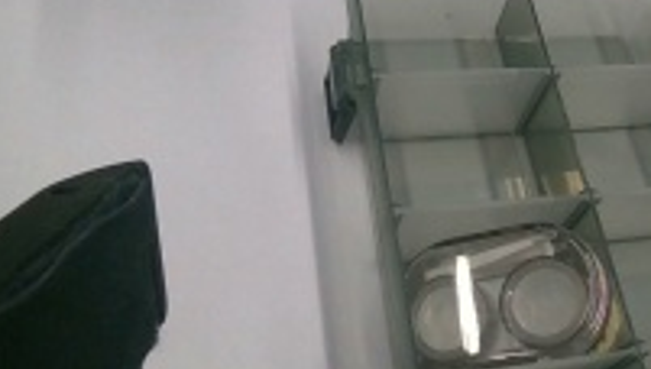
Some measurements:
Input: Tell me the distance from the viewpoint to the surface at (251,53). Tell me briefly.
Output: It's 10.9 inches away.
Input: Tell me the distance from the viewpoint to the surface at (351,344). Tell me briefly.
Output: It's 9.0 inches away.
Input: Tell me the distance from the viewpoint to the surface at (629,144). Tell me briefly.
Output: It's 10.5 inches away.
Input: Tell me the distance from the viewpoint to the surface at (600,250). Tell me briefly.
Output: It's 8.0 inches away.
Input: Tell me the distance from the viewpoint to the surface at (199,169). Tell me briefly.
Output: It's 10.0 inches away.
Input: Tell me the distance from the viewpoint to the surface at (639,17). Tell me briefly.
Output: It's 10.9 inches away.
